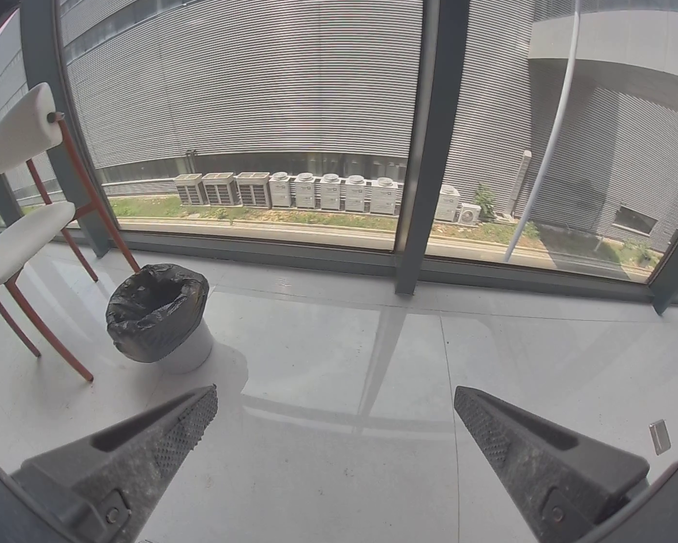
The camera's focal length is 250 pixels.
Between the spot at pixel (262,40) and the spot at pixel (477,207), which is nearer the lens?
the spot at pixel (262,40)
Which object lies further away from the lens, the spot at pixel (316,276) or the spot at pixel (328,428)?
the spot at pixel (316,276)
The spot at pixel (110,310) is less than 90 cm from camera, true? Return a boolean.
true
Along the viewing direction, how far away is the spot at pixel (448,442)?
49.4 cm
how about the spot at pixel (177,273), is it farther than 30 cm from the camera
Return a boolean.
true
